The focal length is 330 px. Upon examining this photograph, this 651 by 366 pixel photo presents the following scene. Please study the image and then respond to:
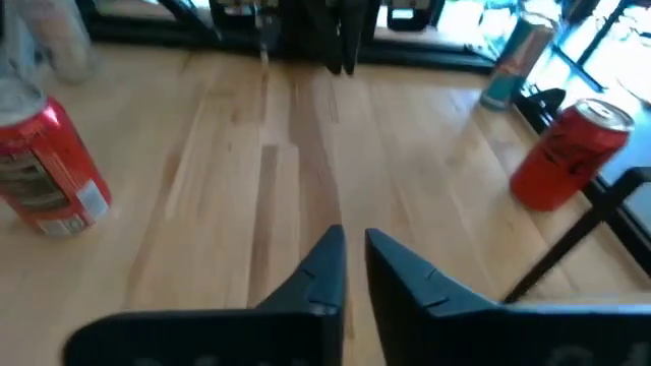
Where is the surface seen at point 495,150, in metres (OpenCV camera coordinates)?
(0.228, -0.046, 0.457)

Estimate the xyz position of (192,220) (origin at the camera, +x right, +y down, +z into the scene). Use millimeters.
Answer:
(-135, 35, 320)

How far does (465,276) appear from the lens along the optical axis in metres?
0.318

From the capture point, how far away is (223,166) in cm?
37.3

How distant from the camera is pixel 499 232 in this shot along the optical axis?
1.178 ft

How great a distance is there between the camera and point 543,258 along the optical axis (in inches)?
8.69

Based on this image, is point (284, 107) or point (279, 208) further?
point (284, 107)

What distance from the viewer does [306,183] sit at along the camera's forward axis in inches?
14.63

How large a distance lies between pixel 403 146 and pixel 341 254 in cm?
37.2

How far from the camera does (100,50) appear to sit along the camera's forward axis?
501 millimetres

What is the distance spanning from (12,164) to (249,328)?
10.90 inches

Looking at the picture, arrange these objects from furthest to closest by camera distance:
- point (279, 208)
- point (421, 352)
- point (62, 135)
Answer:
point (279, 208), point (62, 135), point (421, 352)

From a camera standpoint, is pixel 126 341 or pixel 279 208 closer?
pixel 126 341

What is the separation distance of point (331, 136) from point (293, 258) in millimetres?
185

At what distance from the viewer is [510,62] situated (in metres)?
0.475

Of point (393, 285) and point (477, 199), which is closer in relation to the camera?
point (393, 285)

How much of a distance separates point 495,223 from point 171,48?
0.542m

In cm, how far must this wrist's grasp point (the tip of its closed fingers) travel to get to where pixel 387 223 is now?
24.5

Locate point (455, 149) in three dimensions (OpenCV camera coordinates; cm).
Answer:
(16.7, -4.6, 44.6)

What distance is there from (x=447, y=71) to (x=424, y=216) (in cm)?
35.2

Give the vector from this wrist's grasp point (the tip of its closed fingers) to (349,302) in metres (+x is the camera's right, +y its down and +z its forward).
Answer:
(0.005, 0.084, 0.176)

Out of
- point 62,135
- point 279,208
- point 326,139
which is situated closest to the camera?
point 62,135

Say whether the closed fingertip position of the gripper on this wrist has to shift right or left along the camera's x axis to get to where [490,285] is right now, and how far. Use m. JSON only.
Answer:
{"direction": "right", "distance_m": 0.141}

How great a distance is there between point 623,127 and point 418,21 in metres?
0.213

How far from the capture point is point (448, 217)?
36.4cm

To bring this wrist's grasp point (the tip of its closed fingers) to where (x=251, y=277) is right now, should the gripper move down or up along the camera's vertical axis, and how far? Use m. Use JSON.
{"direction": "down", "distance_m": 0.063}

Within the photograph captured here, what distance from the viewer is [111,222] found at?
1.006ft
